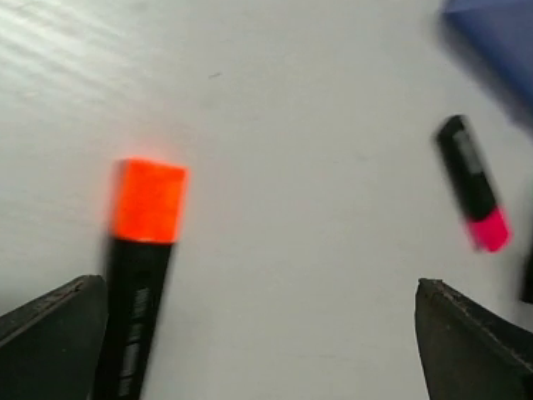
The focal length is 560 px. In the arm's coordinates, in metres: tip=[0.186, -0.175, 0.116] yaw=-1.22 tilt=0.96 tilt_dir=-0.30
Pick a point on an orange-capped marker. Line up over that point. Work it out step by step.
Orange-capped marker: pixel (135, 281)
Going straight down, the gripper lands at: (98, 234)
Error right in the image ≈ 0.009 m
Error up in the image ≈ -0.019 m
Image right, in the arm's axes = (cos(yaw), sin(yaw)) = (cos(-1.22), sin(-1.22)) = (0.344, -0.939)
Image up, in the arm's axes = (-sin(yaw), cos(yaw)) = (0.939, 0.344)
Move = error right * image right + error up * image up = 0.009 * (0.344, -0.939) + (-0.019) * (0.939, 0.344) = (-0.015, -0.015) m
Goal = tip + move = (0.186, -0.175) + (-0.015, -0.015) = (0.171, -0.190) m
Distance to move = sqrt((-0.015)^2 + (-0.015)^2) = 0.021 m
Lined up before moving (within 0.02 m)? 0.021 >= 0.02, so no
